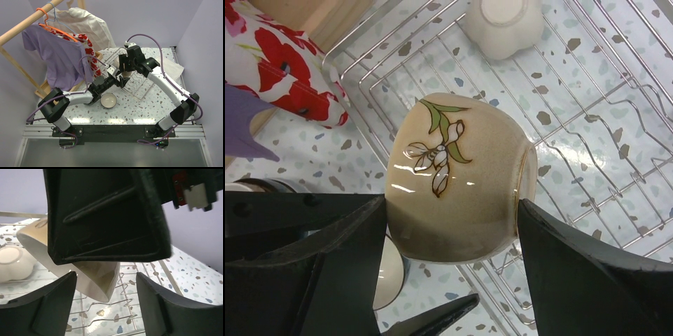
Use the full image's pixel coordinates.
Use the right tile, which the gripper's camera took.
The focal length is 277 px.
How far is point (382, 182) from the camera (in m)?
0.406
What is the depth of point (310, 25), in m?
0.351
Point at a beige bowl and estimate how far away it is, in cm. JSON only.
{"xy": [449, 161], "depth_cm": 12.9}
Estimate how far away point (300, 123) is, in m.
0.418
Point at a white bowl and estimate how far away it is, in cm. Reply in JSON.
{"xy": [505, 24], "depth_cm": 31.1}
